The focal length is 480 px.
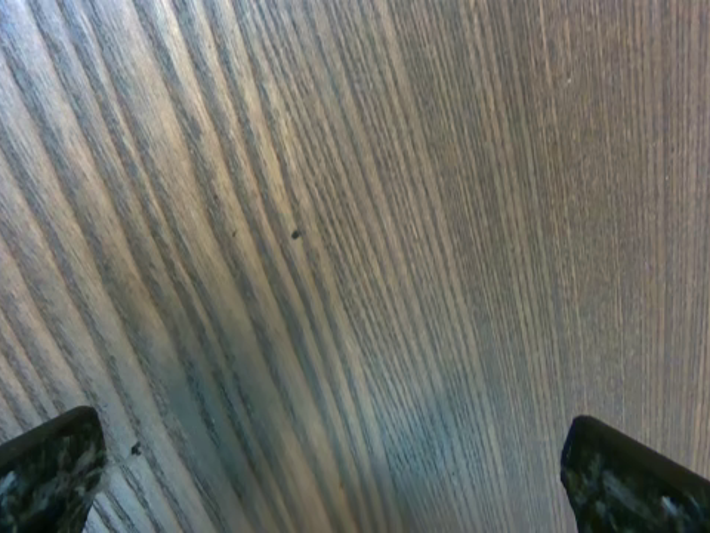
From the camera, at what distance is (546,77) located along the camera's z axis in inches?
4.62

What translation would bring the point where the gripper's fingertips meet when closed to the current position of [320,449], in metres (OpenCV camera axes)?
(-0.006, 0.019, 0.044)

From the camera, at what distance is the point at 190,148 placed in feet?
0.328

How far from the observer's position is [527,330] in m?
0.145

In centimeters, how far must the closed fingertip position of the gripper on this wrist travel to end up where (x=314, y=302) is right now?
3.7

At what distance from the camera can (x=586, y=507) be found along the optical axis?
89 millimetres

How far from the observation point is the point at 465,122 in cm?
11.5

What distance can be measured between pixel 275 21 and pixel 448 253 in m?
0.069

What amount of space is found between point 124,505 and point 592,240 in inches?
5.91

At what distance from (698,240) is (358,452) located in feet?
0.409

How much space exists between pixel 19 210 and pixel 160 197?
2.7cm

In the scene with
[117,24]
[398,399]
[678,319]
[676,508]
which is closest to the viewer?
[676,508]

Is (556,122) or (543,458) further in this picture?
(543,458)

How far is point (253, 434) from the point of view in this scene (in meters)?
0.131

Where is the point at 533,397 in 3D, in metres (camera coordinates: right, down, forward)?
(0.058, 0.042, 0.157)

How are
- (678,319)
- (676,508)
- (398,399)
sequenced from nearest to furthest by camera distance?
(676,508) < (398,399) < (678,319)

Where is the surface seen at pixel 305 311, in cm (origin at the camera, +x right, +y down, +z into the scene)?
(-1.3, 1.1, 12.2)

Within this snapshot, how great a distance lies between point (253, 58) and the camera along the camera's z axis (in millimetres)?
97

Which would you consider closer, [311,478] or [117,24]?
[117,24]

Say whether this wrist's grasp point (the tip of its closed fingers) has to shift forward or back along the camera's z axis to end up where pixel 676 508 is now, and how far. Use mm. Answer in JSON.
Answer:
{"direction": "back", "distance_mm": 28}

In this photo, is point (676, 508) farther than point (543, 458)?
No

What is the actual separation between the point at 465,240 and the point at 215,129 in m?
0.068

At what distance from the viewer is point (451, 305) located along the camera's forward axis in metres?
0.134

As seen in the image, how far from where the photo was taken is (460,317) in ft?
0.447

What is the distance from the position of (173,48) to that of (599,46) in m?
0.099

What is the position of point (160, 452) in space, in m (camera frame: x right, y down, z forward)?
(-0.051, 0.049, 0.125)

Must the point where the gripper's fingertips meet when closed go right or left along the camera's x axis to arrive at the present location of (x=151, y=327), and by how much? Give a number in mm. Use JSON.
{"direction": "left", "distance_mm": 44}
